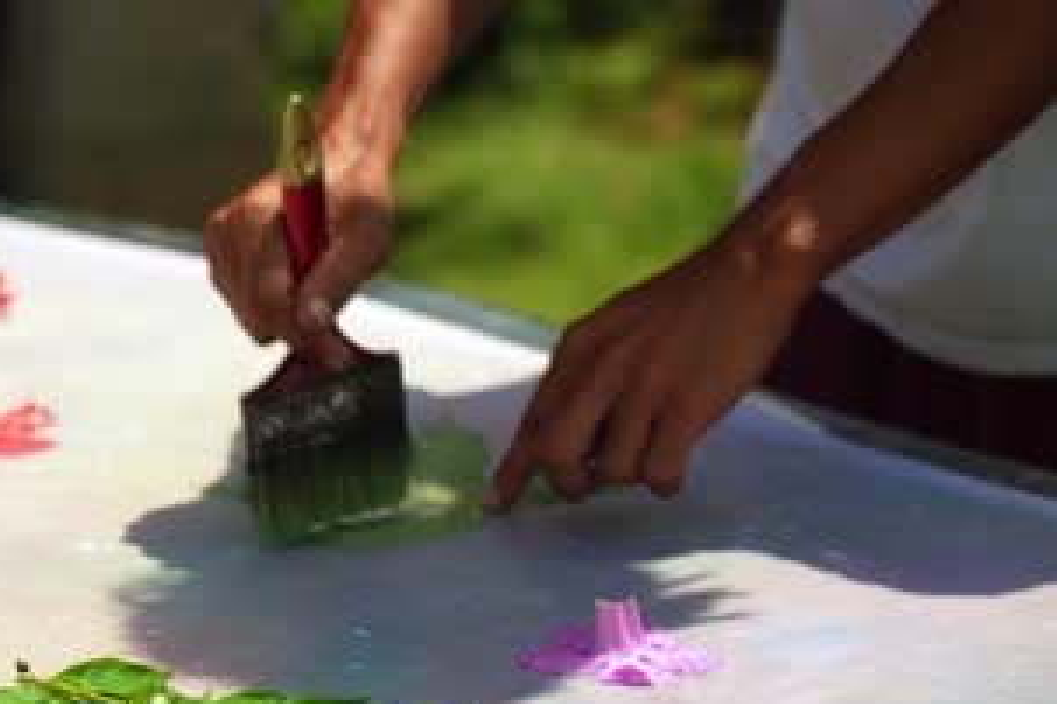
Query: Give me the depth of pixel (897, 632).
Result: 5.8 feet.
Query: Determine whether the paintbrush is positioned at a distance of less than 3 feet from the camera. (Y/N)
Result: N.
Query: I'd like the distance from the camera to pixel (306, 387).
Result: 6.3 feet.
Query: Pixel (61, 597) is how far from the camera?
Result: 6.1 feet.
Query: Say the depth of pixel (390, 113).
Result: 6.7 feet.
